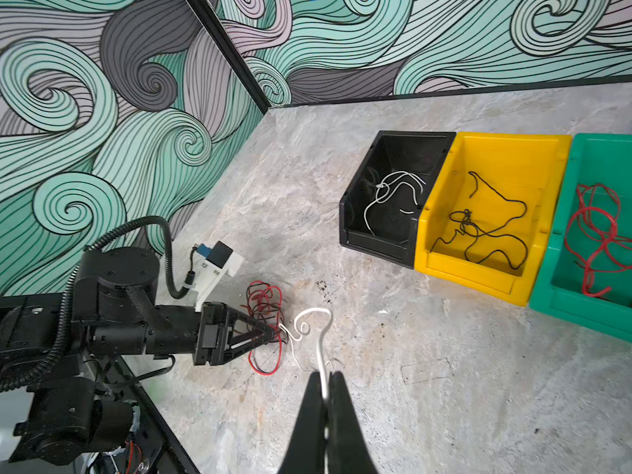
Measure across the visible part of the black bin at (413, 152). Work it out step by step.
True size ≈ 18.5 cm
Edges: (370, 254), (409, 131)
Size in the image = √((409 − 370)² + (254 − 131)²) = 129 px
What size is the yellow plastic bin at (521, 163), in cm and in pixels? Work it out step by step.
True size ≈ 18.2 cm
Edges: (465, 285), (515, 135)
Size in the image = √((515 − 465)² + (285 − 135)²) = 158 px
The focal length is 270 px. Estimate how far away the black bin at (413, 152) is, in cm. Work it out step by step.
Depth = focal length × true size ÷ size in the image = 270 × 18.5 ÷ 129 = 38.7 cm
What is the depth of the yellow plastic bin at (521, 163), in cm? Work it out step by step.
Depth = focal length × true size ÷ size in the image = 270 × 18.2 ÷ 158 = 31.1 cm
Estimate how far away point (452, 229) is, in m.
0.377
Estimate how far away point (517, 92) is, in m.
0.458
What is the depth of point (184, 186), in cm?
74.8
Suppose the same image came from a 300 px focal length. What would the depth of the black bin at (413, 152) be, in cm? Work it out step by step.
Depth = focal length × true size ÷ size in the image = 300 × 18.5 ÷ 129 = 43.0 cm
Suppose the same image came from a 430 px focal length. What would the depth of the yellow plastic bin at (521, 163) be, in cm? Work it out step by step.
Depth = focal length × true size ÷ size in the image = 430 × 18.2 ÷ 158 = 49.5 cm
